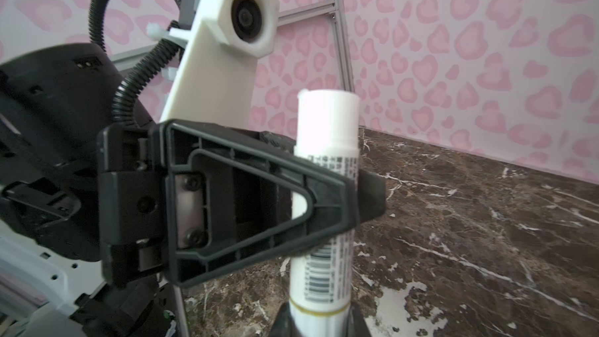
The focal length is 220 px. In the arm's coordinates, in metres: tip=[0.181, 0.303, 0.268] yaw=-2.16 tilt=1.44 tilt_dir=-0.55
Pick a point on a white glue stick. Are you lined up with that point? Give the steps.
White glue stick: at (321, 274)
Where the gripper would land if lowered vertically: (313, 298)
Offset right in the image ~ 0.008 m
Offset up in the image ~ -0.003 m
Image right, in the arm's axes = (cos(yaw), sin(yaw)) = (cos(-2.16), sin(-2.16)) = (-0.556, -0.831)
Image up, in the arm's axes = (-sin(yaw), cos(yaw)) = (0.831, -0.556)
Move = offset right * image right + offset up * image up = 0.008 * (-0.556, -0.831) + (-0.003) * (0.831, -0.556) = (-0.007, -0.005) m
Target = tip + move = (0.181, 0.303) + (-0.007, -0.005) = (0.174, 0.298) m
Length of the move = sqrt((-0.007)**2 + (-0.005)**2) = 0.009 m
Lined up (within 0.02 m)? 0.009 < 0.02, so yes
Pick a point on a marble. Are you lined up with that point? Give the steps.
Marble: at (495, 260)
Where the gripper would land if lowered vertically: (313, 298)
Offset right in the image ~ 0.223 m
Offset up in the image ~ 0.162 m
Image right, in the arm's axes = (cos(yaw), sin(yaw)) = (cos(-2.16), sin(-2.16)) = (-0.556, -0.831)
Image up, in the arm's axes = (-sin(yaw), cos(yaw)) = (0.831, -0.556)
Move = offset right * image right + offset up * image up = 0.223 * (-0.556, -0.831) + 0.162 * (0.831, -0.556) = (0.011, -0.275) m
Target = tip + move = (0.181, 0.303) + (0.011, -0.275) = (0.192, 0.028) m
Length of the move = sqrt(0.011**2 + (-0.275)**2) = 0.275 m
Lined up (within 0.02 m)? 0.275 >= 0.02, so no
